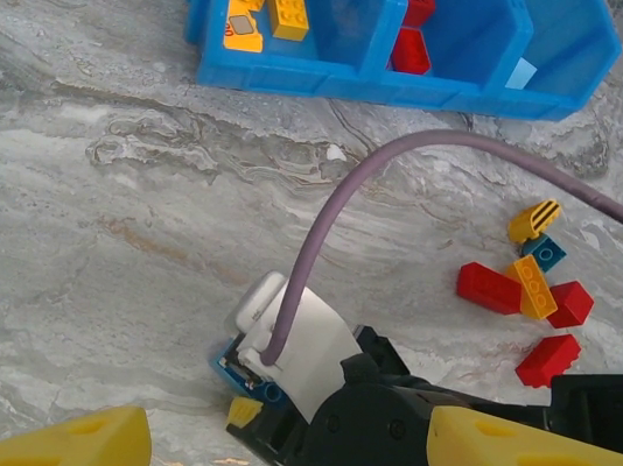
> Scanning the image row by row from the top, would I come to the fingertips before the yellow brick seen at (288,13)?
No
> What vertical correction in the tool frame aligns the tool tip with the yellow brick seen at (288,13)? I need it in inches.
3.8 in up
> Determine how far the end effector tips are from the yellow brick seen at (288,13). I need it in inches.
Around 17.4 in
